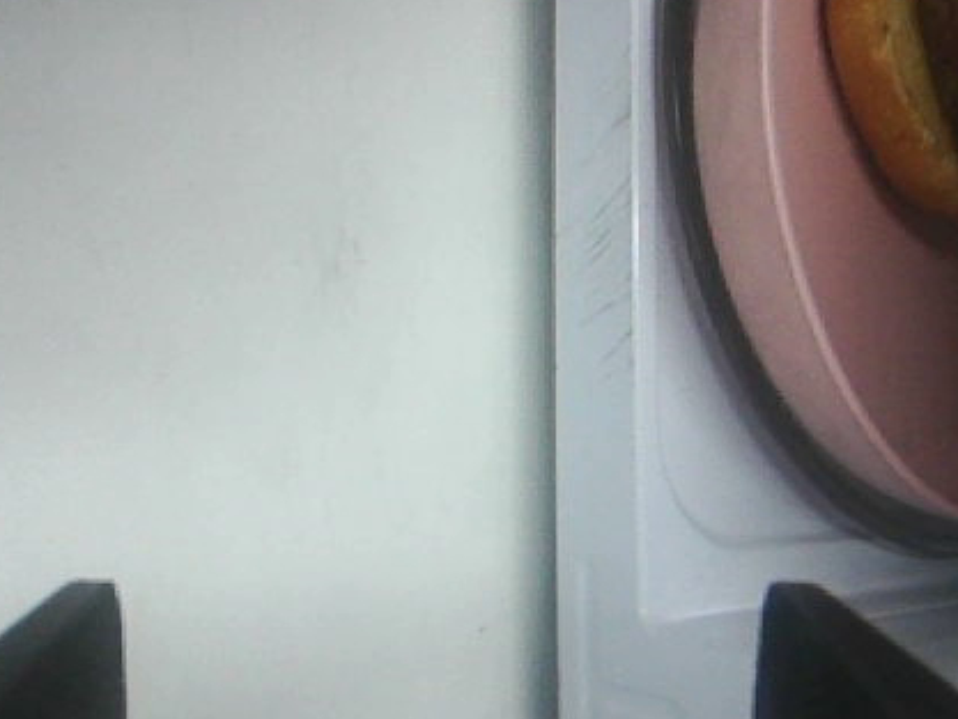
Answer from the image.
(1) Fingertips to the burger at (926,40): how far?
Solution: ~9.2 inches
